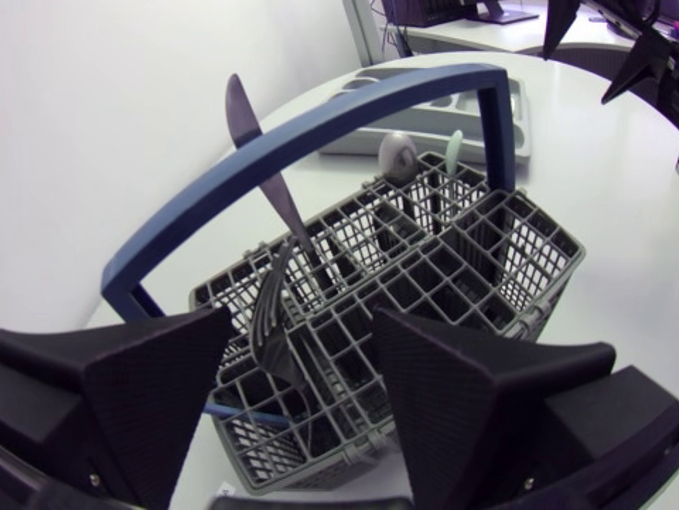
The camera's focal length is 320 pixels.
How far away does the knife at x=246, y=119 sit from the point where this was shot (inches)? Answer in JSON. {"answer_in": 6.3}
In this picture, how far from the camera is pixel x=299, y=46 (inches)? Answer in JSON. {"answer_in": 33.4}
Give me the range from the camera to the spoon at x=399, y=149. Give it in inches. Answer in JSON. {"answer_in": 8.4}
